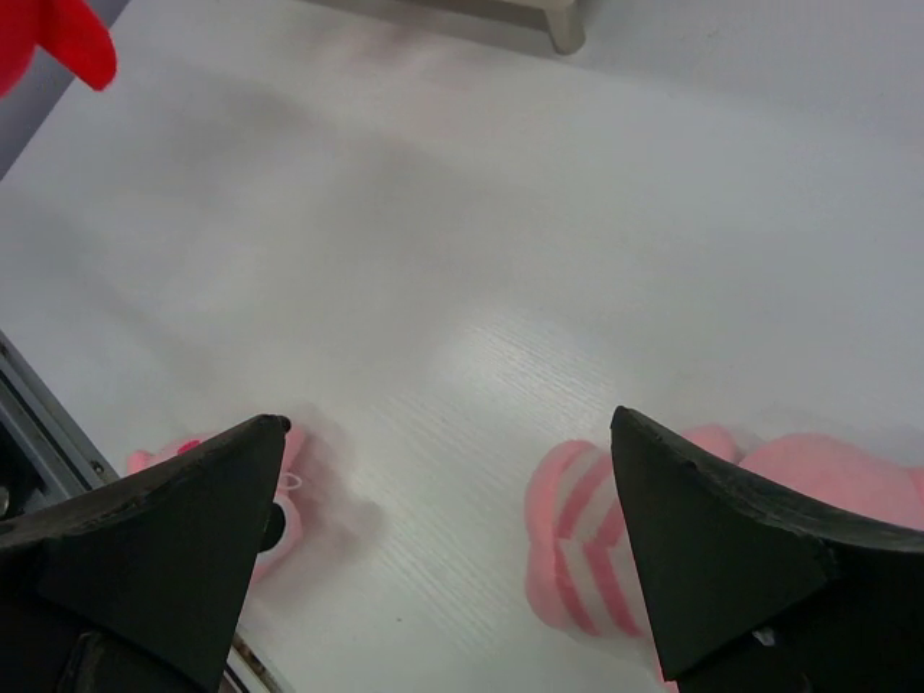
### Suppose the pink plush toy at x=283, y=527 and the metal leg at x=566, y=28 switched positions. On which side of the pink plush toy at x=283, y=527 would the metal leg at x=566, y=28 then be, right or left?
left

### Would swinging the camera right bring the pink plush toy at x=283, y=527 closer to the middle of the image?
no

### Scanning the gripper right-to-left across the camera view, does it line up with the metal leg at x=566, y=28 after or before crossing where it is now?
before

